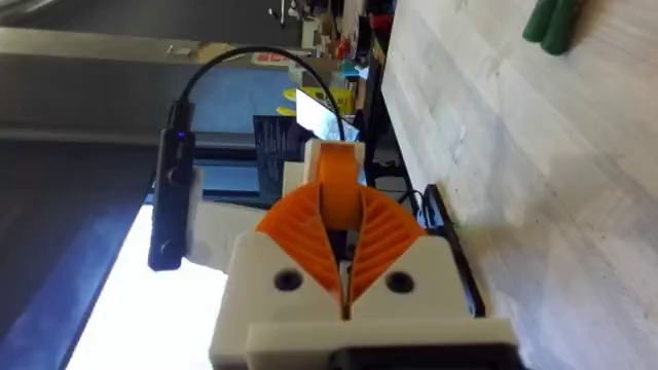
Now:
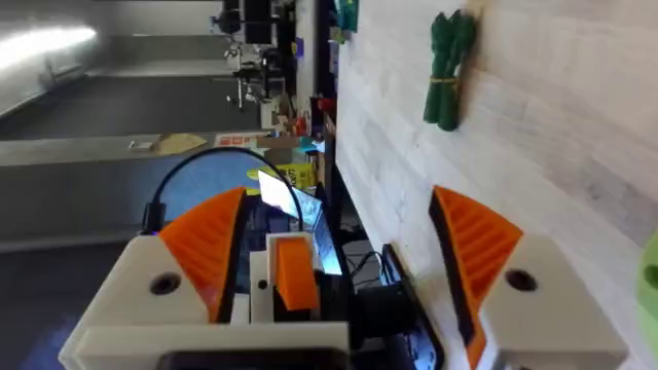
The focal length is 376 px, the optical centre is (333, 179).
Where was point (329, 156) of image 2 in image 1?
[371, 84]
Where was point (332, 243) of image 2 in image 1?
[365, 174]
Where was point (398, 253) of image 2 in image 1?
[444, 196]
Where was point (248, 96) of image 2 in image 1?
[291, 11]
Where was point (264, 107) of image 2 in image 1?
[307, 25]
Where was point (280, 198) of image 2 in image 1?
[315, 123]
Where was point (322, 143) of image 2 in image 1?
[365, 69]
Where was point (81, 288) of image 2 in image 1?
[117, 184]
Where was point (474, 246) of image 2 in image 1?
on the gripper
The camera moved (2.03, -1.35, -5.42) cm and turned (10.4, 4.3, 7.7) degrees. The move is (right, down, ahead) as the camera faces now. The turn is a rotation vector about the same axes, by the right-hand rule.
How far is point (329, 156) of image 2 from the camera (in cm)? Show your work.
Match in image 1: (371, 84)
Lens distortion: small
Corrected for the turn = (371, 84) rotated by (-10.4, -4.3, -7.7) degrees = (334, 152)
Shift in x = 334 − 329 = 5 px, too small to triangulate
Depth by eye ≈ 134.7 cm
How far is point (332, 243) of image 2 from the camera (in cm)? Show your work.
Match in image 1: (365, 174)
Lens distortion: small
Corrected for the turn = (365, 174) rotated by (-10.4, -4.3, -7.7) degrees = (341, 240)
Shift in x = 341 − 332 = 9 px, too small to triangulate
Depth by eye ≈ 107.1 cm
